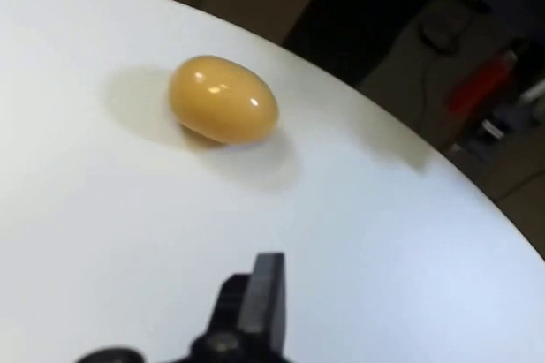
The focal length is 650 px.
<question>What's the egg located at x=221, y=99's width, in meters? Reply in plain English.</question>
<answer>To fit around the egg located at x=221, y=99, the fingers should spread 0.043 m.</answer>
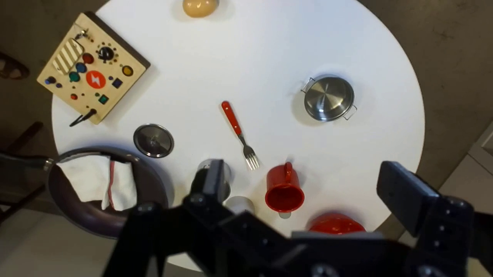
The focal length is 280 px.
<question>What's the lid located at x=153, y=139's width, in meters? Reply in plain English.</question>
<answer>To fit around the lid located at x=153, y=139, the fingers should spread 0.099 m.</answer>
